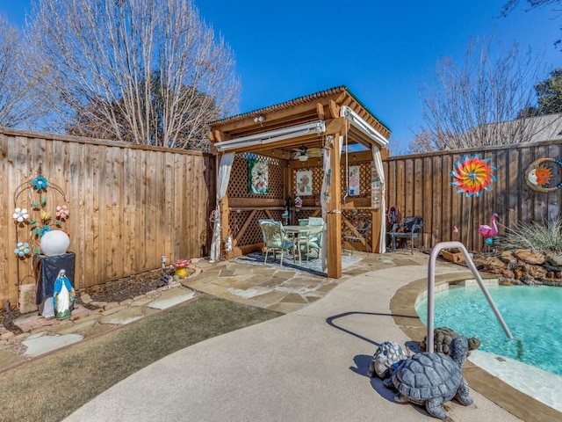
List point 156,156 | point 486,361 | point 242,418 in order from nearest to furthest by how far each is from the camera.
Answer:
point 242,418
point 486,361
point 156,156

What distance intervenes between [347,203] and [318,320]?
470cm

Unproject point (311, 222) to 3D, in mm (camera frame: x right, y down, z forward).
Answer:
(694, 272, 6109)

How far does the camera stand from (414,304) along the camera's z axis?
3.12m

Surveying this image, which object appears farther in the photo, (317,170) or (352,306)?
(317,170)

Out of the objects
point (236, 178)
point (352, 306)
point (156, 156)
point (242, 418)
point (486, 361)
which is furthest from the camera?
point (236, 178)

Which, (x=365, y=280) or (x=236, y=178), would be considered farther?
(x=236, y=178)

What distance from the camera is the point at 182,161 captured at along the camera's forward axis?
5285 millimetres

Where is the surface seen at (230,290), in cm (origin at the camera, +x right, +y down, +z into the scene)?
(-71, 112, 377)

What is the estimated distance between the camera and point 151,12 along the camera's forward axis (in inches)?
269

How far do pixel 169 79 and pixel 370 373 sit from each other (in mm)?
8617

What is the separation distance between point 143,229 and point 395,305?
411 cm

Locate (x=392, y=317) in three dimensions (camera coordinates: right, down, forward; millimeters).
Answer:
(1159, 1113, 2783)

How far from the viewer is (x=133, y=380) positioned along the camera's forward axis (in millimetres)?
1859

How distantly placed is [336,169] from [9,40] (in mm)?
11356

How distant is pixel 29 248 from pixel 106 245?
914mm

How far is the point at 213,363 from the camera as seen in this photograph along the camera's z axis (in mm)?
2045

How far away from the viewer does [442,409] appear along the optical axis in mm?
1528

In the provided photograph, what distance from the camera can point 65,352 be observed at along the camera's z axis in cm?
227

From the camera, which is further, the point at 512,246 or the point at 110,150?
the point at 512,246

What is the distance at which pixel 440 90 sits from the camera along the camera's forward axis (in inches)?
340

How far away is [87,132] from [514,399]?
33.8 feet

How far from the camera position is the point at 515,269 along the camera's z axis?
4.45 m
